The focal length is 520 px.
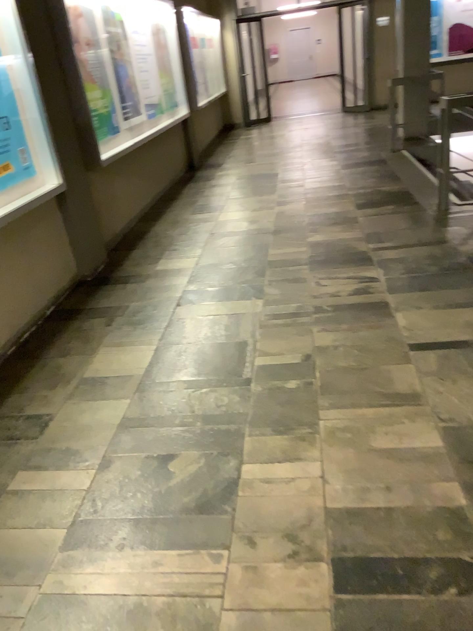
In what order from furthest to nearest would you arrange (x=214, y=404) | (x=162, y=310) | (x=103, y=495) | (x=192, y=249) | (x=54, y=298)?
1. (x=192, y=249)
2. (x=54, y=298)
3. (x=162, y=310)
4. (x=214, y=404)
5. (x=103, y=495)

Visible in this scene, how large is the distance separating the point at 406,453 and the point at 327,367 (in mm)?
678

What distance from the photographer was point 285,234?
4.45 meters

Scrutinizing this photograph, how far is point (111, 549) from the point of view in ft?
5.58

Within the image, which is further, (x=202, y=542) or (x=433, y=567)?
(x=202, y=542)

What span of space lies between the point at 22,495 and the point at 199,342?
1.23 metres

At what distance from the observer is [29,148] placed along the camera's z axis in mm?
3299

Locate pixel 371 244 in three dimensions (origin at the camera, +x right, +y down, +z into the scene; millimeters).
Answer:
(1043, -493, 3984)

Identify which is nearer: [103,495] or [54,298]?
[103,495]

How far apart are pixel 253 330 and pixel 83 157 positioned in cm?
212

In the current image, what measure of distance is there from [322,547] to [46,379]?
5.77ft

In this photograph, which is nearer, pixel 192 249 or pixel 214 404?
pixel 214 404

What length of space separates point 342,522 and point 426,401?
0.74m

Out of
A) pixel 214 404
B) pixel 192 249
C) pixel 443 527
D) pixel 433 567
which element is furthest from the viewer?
pixel 192 249

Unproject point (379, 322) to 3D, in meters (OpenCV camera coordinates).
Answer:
(0.78, 0.08, 2.84)

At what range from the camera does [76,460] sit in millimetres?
2129

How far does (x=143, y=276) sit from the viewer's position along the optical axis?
13.2 feet

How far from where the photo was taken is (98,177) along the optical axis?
4465 millimetres

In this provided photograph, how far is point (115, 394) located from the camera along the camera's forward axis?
2.55m

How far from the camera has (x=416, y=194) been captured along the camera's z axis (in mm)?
4734

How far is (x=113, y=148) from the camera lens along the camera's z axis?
182 inches

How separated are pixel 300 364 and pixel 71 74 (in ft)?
9.05

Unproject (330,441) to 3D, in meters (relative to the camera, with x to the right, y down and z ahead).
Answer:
(0.37, 0.52, 2.04)
